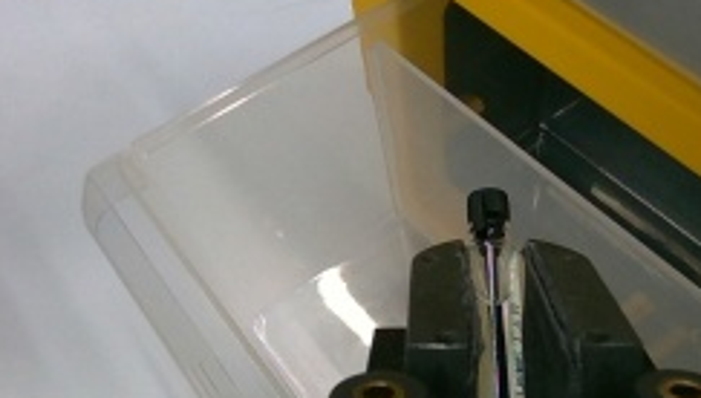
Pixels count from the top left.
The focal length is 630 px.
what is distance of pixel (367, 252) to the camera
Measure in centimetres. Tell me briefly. The estimated depth of pixel (367, 252) from the camera is 24.3 cm.
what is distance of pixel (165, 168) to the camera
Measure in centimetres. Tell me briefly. The estimated depth of pixel (165, 168) from the camera is 15.0 cm.
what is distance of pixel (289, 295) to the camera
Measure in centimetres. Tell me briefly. The estimated depth of pixel (289, 295) from the camera is 23.6 cm.
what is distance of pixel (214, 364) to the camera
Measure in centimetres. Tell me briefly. The estimated depth of pixel (214, 364) from the camera is 10.8 cm.
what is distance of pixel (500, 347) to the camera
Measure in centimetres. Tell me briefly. The estimated depth of pixel (500, 347) from the camera is 8.8 cm.
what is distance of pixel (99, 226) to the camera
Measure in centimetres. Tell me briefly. The estimated depth of pixel (99, 226) from the camera is 13.9 cm.
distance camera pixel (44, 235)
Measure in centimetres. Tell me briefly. Seen from the camera, pixel (44, 235) lies at a depth of 27.5 cm.
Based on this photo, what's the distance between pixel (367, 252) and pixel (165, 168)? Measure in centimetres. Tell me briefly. Going straight from pixel (367, 252) to pixel (165, 168) covers 10.8 cm.
